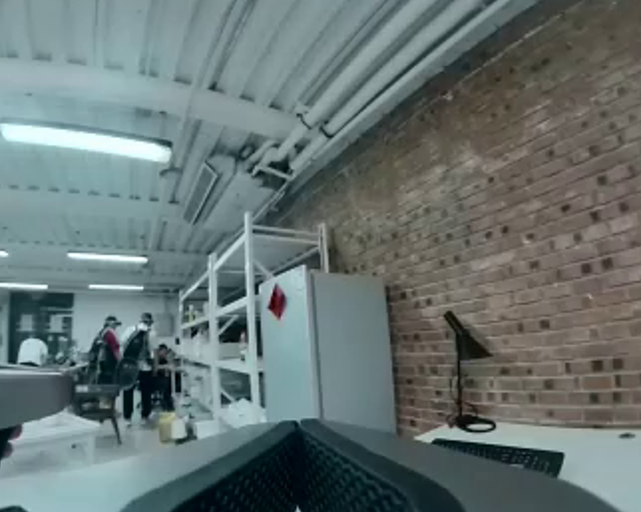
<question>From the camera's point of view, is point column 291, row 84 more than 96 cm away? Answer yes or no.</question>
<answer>yes</answer>
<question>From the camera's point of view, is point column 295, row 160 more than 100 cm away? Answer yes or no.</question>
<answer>yes</answer>
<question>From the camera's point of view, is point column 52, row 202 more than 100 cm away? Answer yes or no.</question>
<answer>yes</answer>
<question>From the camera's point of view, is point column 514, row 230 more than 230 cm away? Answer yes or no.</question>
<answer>no</answer>
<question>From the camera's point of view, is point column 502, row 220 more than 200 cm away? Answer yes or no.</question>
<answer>no</answer>
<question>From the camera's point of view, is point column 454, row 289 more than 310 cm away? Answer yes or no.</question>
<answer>no</answer>
